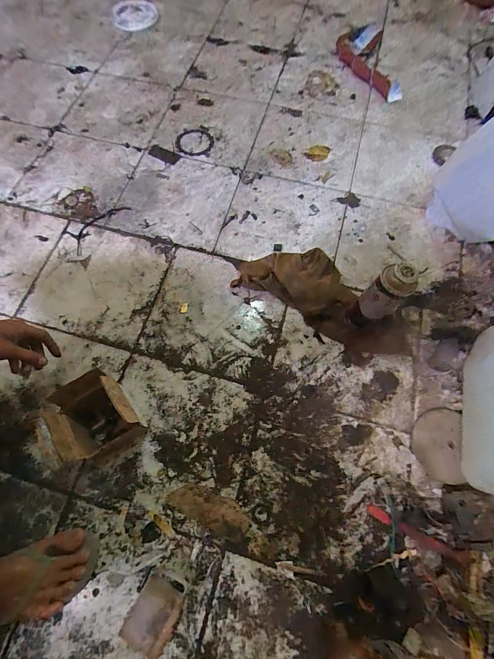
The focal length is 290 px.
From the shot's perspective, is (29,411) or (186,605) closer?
(186,605)

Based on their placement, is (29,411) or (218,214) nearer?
(29,411)

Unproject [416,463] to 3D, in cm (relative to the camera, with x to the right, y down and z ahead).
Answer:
(32.3, 26.9, 57.3)

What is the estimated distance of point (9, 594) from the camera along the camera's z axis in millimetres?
360

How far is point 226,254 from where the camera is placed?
2.514 feet

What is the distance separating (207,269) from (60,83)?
3.170 feet

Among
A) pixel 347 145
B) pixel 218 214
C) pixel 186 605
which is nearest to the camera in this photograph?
pixel 186 605

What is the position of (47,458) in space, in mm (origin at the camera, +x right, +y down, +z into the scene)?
(-305, 198, 386)

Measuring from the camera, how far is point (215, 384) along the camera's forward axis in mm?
605

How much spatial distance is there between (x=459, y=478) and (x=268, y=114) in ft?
3.501

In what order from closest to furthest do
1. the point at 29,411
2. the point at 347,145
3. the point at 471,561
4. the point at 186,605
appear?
the point at 186,605
the point at 471,561
the point at 29,411
the point at 347,145

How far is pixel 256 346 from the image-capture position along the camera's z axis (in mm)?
653

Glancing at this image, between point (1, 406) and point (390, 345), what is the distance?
33.40 inches

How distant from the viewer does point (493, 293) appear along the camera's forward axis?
30.31 inches

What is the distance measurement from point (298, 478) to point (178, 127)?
1.034 meters

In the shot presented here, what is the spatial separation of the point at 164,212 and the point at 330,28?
0.931 meters

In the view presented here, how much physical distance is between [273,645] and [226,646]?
77mm

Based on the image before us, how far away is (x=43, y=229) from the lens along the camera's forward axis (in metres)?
0.753

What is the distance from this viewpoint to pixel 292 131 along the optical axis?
94.8cm

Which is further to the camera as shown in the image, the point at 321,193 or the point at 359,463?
the point at 321,193

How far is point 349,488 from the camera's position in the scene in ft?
1.783

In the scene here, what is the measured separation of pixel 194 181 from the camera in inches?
33.88

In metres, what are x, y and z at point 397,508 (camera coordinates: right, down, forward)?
(0.275, 0.341, 0.537)
